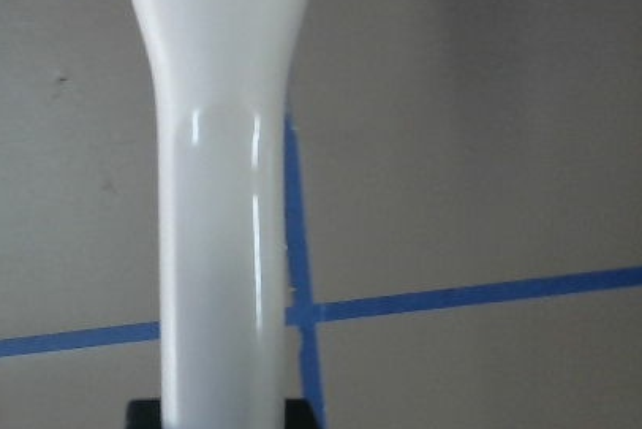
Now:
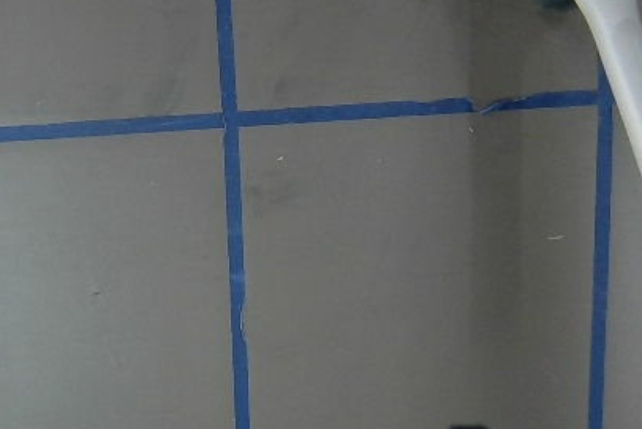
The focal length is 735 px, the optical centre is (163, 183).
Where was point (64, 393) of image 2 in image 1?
[37, 229]
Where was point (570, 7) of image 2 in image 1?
out of view
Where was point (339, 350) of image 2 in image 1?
[437, 135]
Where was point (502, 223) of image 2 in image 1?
out of view
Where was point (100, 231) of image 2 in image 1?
out of view
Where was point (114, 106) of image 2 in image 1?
out of view
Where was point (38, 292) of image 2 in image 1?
out of view
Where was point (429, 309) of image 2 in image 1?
[583, 57]
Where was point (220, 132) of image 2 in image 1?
out of view
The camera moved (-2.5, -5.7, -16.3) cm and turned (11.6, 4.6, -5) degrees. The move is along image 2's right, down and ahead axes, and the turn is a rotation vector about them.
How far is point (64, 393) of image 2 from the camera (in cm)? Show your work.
Same point in image 1: (37, 229)
Lens distortion: small
With the camera's turn undone = (37, 229) rotated by (-11.6, -4.6, 5) degrees = (-41, 370)
Shift in x = -41 - 64 = -105 px
Pixels from centre = -41 - 163 = -204 px
Depth = (focal length * move right - pixels from centre * move ahead) / shift = (735 * (-2.5) - (-204) * (-16.3)) / (-105) = (-1837.5 - 3325.2) / (-105) = -5162.7 / (-105) = 49.2 cm
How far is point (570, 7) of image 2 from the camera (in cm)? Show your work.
Same point in image 1: out of view, so can't triangulate
Estimated depth: about 45.0 cm
